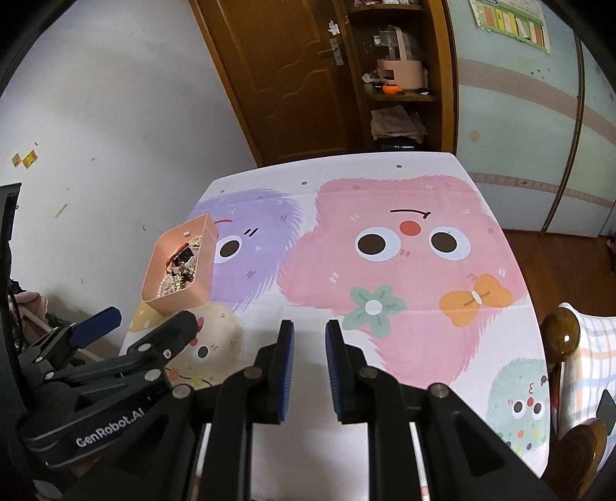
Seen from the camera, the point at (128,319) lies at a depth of 30.0 in.
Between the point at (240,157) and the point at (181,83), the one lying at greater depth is the point at (240,157).
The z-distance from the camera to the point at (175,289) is 14.2 in.
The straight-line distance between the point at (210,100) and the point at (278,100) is 18.4 in.
